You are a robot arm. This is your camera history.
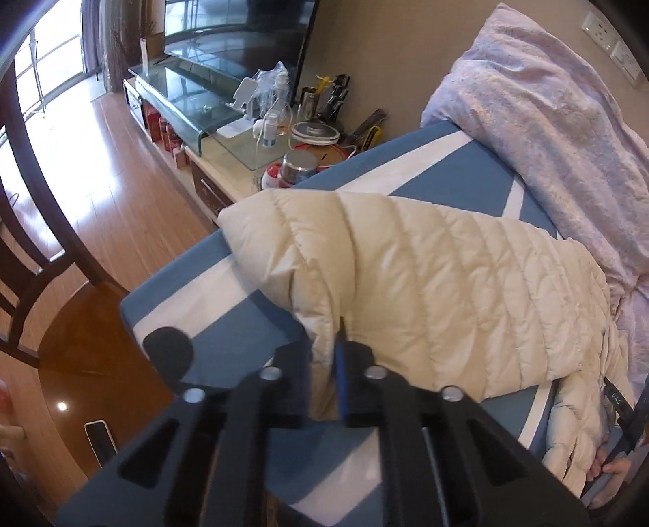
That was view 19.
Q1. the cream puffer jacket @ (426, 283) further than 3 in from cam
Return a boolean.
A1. True

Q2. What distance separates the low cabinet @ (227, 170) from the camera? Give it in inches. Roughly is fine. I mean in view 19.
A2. It's about 24 in away.

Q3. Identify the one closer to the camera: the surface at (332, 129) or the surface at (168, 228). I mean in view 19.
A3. Should be the surface at (332, 129).

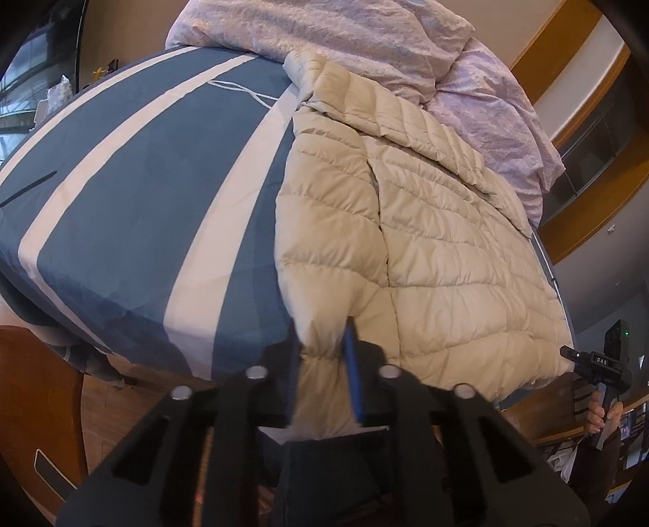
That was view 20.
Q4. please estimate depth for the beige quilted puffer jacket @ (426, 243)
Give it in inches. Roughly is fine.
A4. The camera is 7 in from the beige quilted puffer jacket @ (426, 243).

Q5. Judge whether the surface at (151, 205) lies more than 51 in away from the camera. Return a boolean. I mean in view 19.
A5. False

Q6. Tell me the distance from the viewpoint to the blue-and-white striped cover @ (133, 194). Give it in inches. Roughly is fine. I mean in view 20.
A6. Somewhere near 5 in.

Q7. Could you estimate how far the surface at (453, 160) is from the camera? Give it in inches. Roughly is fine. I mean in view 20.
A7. 12 in from the camera.

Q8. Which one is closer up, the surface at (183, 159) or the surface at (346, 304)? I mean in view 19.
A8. Looks like the surface at (346, 304).

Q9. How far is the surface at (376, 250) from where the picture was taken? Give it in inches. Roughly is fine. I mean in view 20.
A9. Somewhere near 6 in.

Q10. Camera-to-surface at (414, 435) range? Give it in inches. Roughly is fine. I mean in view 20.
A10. Close to 2 in.

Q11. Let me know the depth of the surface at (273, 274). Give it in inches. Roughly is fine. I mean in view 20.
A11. It's roughly 6 in from the lens.

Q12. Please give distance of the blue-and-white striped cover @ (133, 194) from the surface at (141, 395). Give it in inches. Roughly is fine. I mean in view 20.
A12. They're about 31 in apart.

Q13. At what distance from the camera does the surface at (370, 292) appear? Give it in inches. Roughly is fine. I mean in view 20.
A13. That's 6 in.

